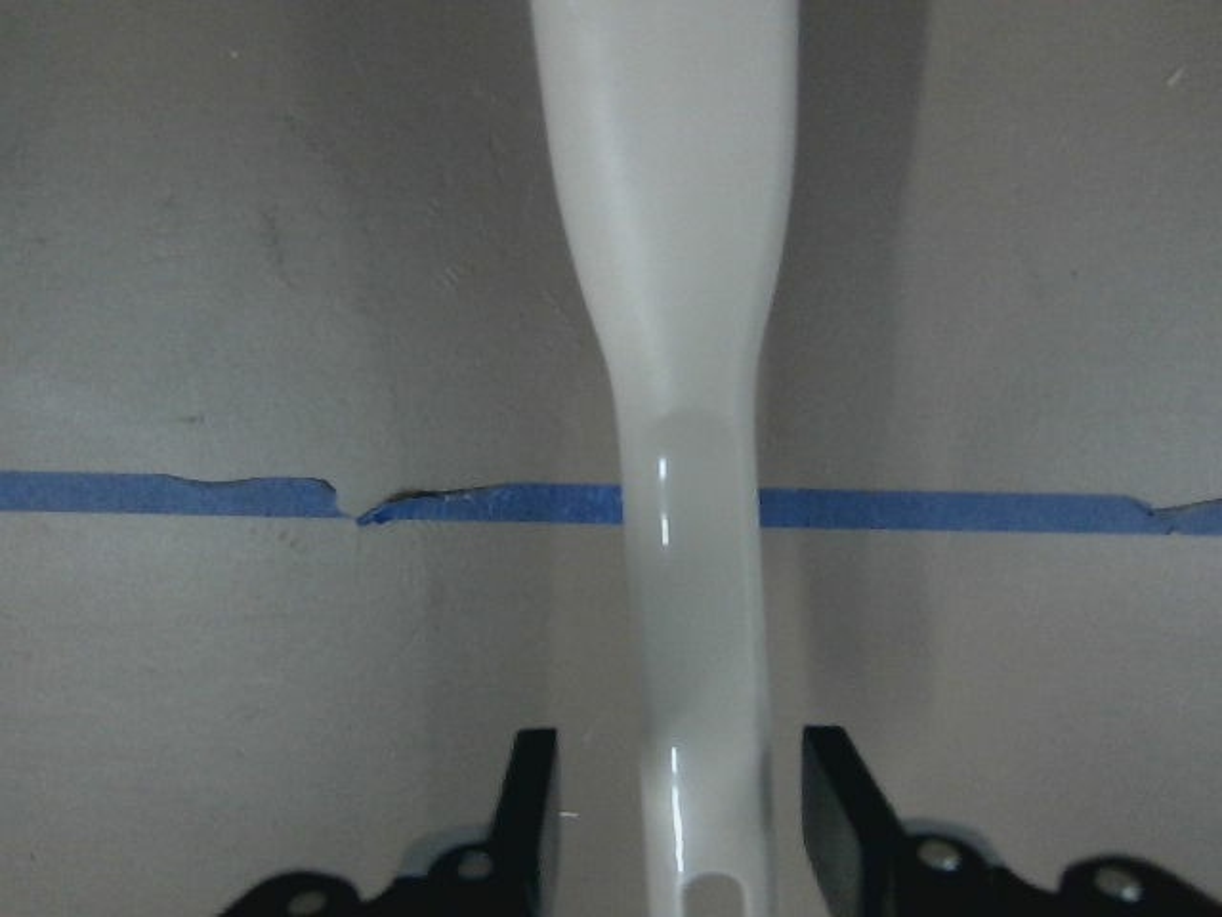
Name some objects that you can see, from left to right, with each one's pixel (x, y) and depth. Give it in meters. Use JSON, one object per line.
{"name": "blue tape", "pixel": [20, 491], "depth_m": 0.207}
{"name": "white plastic spatula", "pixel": [671, 123], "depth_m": 0.135}

